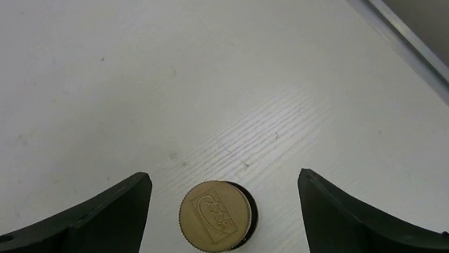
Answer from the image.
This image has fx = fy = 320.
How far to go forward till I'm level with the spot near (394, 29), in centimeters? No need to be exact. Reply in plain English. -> That'd be 20 cm.
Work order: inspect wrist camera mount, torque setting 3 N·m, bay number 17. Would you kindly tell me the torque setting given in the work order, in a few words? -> 3 N·m
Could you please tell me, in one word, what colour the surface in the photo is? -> White
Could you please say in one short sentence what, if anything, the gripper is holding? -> The gripper isn't holding anything.
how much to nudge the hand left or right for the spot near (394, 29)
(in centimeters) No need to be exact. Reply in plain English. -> Roughly 16 cm right for the spot near (394, 29).
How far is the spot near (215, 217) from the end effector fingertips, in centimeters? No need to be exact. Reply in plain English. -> About 3 cm straight-line.
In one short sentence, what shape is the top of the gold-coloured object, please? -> Its top is round.
